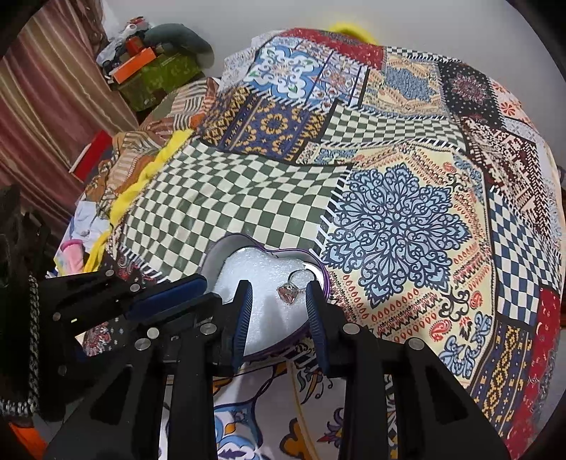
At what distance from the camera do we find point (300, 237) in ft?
0.61

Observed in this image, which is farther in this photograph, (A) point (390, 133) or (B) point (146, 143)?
(B) point (146, 143)

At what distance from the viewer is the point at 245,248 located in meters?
0.18

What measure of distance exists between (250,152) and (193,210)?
11.4cm

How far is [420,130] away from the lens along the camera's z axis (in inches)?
8.79

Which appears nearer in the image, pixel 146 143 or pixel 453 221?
pixel 453 221

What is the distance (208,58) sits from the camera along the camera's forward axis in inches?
43.84

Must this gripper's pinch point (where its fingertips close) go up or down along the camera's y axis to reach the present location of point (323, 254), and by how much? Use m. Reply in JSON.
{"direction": "up", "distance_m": 0.020}

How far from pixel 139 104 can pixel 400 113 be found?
1616 mm

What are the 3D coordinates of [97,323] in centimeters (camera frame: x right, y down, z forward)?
(-11.3, 5.6, 9.5)

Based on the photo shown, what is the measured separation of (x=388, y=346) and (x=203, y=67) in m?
1.79

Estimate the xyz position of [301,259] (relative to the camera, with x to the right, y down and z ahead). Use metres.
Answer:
(0.020, 0.019, 0.162)

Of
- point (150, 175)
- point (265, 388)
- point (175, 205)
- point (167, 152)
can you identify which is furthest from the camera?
point (167, 152)

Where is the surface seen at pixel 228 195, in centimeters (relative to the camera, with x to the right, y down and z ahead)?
(-5.3, -4.3, 23.8)

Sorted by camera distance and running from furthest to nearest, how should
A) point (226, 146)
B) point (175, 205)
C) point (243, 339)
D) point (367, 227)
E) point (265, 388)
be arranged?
point (226, 146), point (175, 205), point (367, 227), point (265, 388), point (243, 339)

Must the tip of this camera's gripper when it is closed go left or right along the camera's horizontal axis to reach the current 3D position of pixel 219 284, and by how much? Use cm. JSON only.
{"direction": "left", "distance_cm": 4.7}

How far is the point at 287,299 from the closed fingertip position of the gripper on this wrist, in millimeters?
23

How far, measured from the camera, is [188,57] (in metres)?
1.03

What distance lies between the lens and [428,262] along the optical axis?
0.449 feet

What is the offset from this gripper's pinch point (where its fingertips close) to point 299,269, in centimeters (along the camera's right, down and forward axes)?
(1.7, -1.1, 2.9)

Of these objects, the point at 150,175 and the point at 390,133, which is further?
the point at 150,175

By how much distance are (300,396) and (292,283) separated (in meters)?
0.08

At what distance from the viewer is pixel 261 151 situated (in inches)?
11.05

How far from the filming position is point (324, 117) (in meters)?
0.30

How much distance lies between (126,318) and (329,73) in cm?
44.5

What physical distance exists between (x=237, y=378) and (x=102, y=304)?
0.11 metres

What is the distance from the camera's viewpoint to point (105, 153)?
2.419 ft
